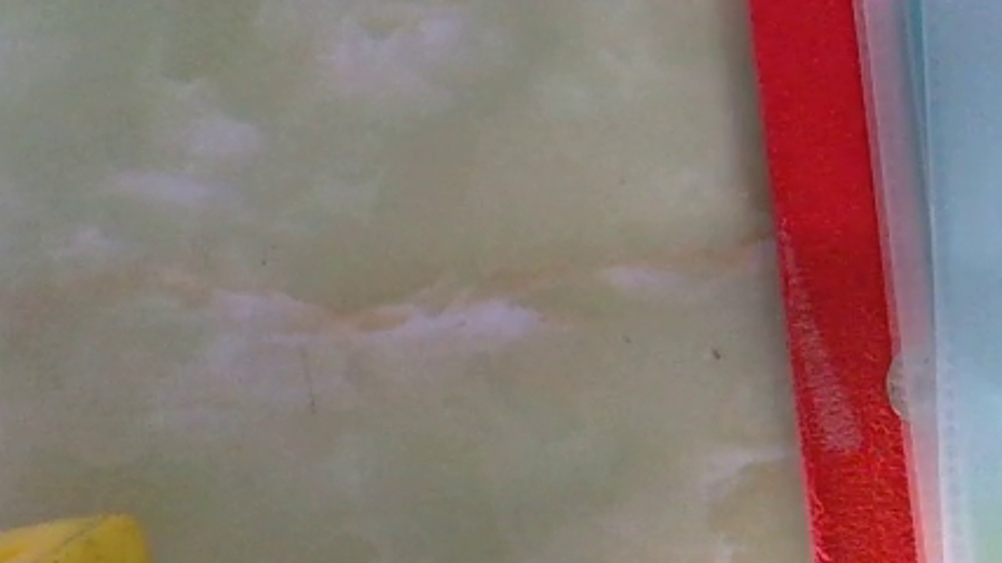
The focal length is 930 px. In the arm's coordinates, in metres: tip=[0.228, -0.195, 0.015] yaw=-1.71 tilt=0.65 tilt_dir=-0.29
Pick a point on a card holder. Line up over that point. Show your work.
Card holder: pixel (813, 360)
Going straight down, the gripper lands at: (595, 499)
Error right in the image ≈ 0.023 m
Error up in the image ≈ 0.014 m
Image right, in the arm's axes = (cos(yaw), sin(yaw)) = (cos(-1.71), sin(-1.71)) = (-0.139, -0.990)
Image up, in the arm's axes = (-sin(yaw), cos(yaw)) = (0.990, -0.139)
Move = error right * image right + error up * image up = 0.023 * (-0.139, -0.990) + 0.014 * (0.990, -0.139) = (0.011, -0.025) m
New position = tip + move = (0.228, -0.195) + (0.011, -0.025) = (0.239, -0.220) m
Distance to move = sqrt(0.011^2 + (-0.025)^2) = 0.027 m
Lined up before moving (within 0.02 m)? 0.027 >= 0.02, so no
